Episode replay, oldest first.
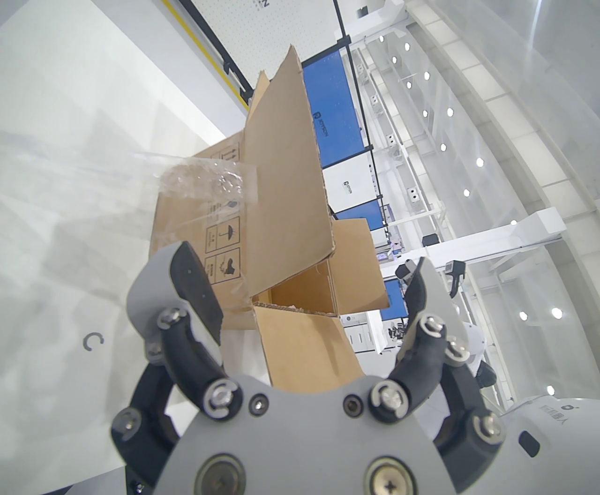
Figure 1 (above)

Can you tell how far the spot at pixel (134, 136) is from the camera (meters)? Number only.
0.32
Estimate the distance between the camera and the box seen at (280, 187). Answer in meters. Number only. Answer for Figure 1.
0.21
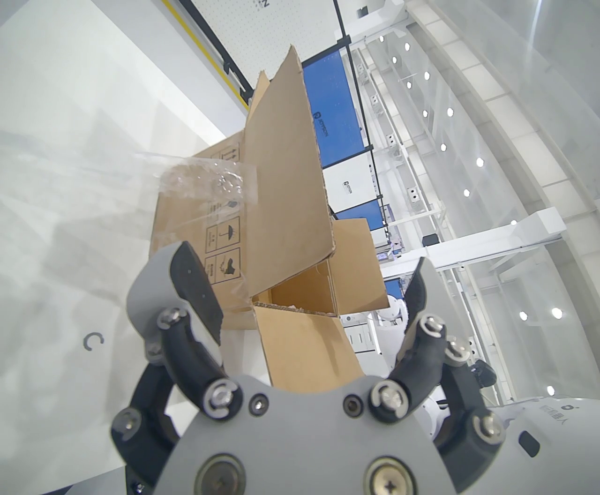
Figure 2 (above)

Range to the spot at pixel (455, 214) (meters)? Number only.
5.85
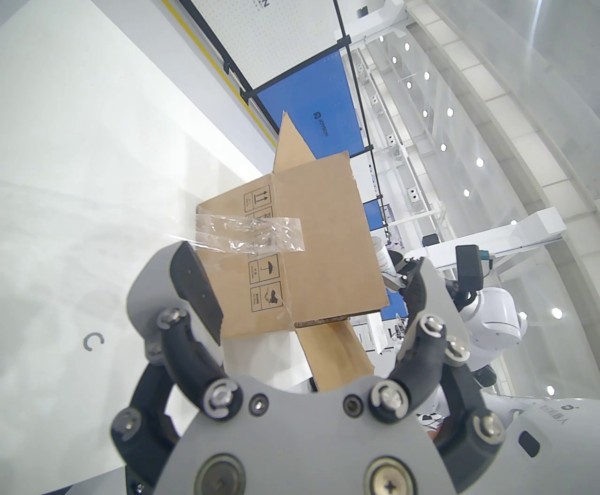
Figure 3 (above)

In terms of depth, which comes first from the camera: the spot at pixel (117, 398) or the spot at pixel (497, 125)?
spot at pixel (117, 398)
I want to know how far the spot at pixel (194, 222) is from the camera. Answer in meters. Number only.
0.39
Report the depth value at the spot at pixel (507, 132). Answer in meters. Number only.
4.19
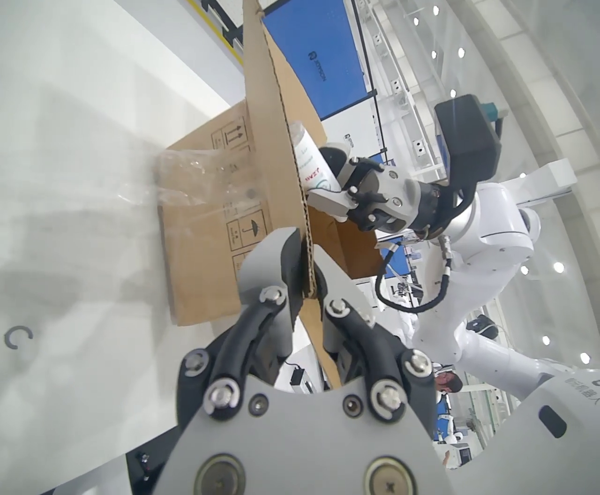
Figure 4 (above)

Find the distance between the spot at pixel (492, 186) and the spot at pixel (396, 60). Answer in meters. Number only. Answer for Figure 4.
7.38
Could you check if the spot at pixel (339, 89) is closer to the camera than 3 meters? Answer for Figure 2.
Yes
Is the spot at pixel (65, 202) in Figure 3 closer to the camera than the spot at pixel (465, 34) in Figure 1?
Yes
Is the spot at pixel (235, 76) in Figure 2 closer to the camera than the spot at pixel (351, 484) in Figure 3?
No
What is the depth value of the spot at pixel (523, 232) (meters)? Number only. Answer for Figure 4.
0.25
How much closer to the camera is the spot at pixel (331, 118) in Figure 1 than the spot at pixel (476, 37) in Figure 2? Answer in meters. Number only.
1.65
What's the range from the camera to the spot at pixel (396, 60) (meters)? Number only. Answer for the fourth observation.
5.52
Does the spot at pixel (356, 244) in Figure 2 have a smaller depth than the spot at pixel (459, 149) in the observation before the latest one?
Yes
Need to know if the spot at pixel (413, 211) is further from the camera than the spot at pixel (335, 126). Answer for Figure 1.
Yes
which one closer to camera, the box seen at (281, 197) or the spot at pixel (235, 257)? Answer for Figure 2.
box seen at (281, 197)
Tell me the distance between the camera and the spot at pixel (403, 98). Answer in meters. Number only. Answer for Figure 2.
6.65
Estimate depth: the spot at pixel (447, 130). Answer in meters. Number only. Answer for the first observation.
5.68
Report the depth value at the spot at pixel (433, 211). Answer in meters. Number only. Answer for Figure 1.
5.91
